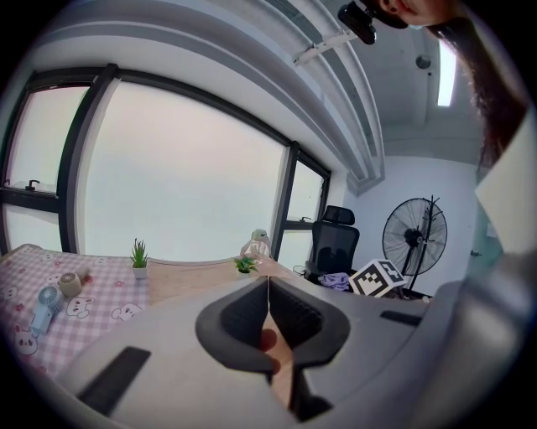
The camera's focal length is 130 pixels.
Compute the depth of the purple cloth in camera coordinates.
About 98.4cm.
